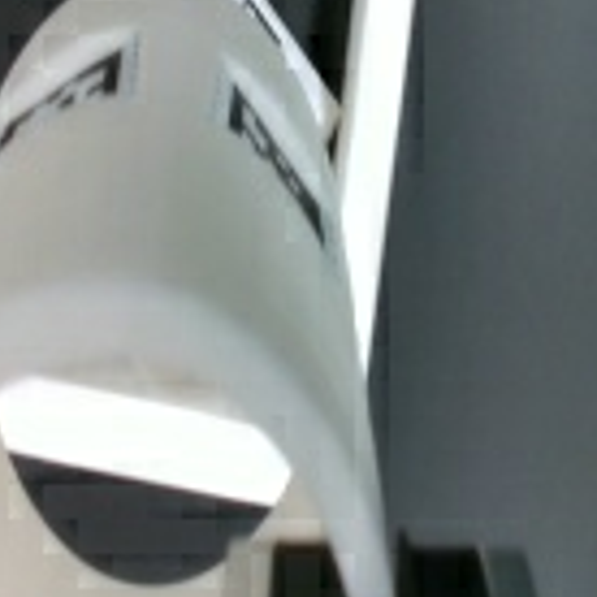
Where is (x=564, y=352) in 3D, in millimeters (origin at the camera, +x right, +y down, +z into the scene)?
(138, 16, 352)

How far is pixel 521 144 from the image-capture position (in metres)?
0.334

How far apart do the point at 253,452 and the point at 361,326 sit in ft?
0.188

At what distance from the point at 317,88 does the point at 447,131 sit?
67 millimetres

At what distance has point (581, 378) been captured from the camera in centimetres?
35.5

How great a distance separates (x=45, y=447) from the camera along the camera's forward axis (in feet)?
0.968

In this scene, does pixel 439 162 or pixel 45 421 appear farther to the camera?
pixel 439 162

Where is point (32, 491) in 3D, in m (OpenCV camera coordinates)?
(-0.124, 0.050, 0.328)

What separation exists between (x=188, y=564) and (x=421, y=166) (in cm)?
15.9

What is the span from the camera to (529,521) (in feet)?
1.189

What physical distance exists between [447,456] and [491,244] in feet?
0.214

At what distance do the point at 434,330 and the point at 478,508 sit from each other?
6.0cm

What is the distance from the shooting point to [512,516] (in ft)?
1.183

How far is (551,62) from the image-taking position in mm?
330

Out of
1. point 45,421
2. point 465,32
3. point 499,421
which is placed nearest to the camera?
point 45,421

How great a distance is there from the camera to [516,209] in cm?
33.8

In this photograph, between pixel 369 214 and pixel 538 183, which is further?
pixel 538 183

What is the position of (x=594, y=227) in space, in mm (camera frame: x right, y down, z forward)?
(152, -21, 345)

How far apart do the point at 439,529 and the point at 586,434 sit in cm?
8.4

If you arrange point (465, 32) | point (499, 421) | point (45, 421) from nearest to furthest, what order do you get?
point (45, 421), point (465, 32), point (499, 421)

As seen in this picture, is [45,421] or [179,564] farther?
[179,564]

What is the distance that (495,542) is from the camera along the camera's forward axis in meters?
0.361

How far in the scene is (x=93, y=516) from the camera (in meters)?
0.333
